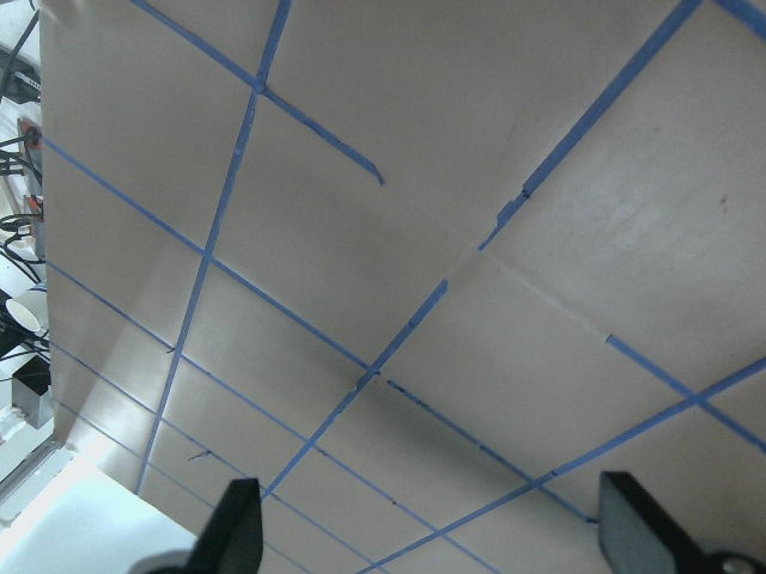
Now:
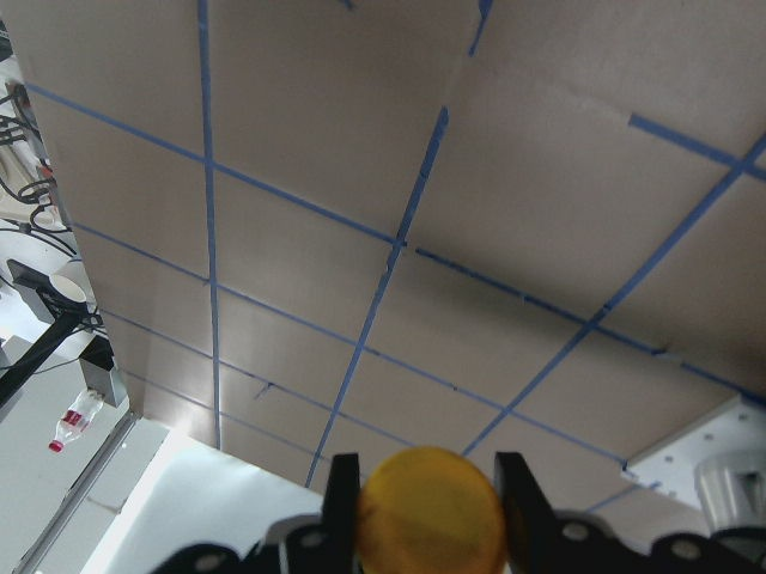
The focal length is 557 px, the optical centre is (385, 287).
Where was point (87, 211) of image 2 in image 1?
[69, 258]
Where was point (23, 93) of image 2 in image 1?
[35, 137]
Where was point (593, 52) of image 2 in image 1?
[588, 279]
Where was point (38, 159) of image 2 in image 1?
[29, 192]
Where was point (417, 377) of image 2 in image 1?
[358, 483]
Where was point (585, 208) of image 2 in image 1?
[552, 392]
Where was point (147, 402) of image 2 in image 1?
[73, 434]
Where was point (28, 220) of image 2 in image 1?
[1, 244]
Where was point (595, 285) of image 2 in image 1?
[546, 453]
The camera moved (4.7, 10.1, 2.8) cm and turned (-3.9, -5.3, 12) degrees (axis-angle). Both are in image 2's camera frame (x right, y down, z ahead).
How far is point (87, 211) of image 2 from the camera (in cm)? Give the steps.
Match in image 1: (69, 258)
Lens distortion: small
With the camera's turn undone = (69, 258) rotated by (3.9, 5.3, -12) degrees = (130, 281)
Parallax in y = 281 - 211 = 70 px
Pixels from centre = 281 - 287 = -6 px
Depth = (focal length · move down - pixels from centre · move ahead) / parallax = (557 · 10.1 - (-6) · 2.8) / 70 = (5625.7 - (-16.8)) / 70 = 5642.5 / 70 = 80.6 cm
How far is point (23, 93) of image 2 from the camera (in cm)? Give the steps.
Match in image 1: (35, 137)
Lens distortion: small
With the camera's turn undone = (35, 137) rotated by (3.9, 5.3, -12) degrees = (72, 174)
Parallax in y = 174 - 93 = 81 px
Pixels from centre = 174 - 287 = -113 px
Depth = (focal length · move down - pixels from centre · move ahead) / parallax = (557 · 10.1 - (-113) · 2.8) / 81 = (5625.7 - (-316.4)) / 81 = 5942.1 / 81 = 73.4 cm
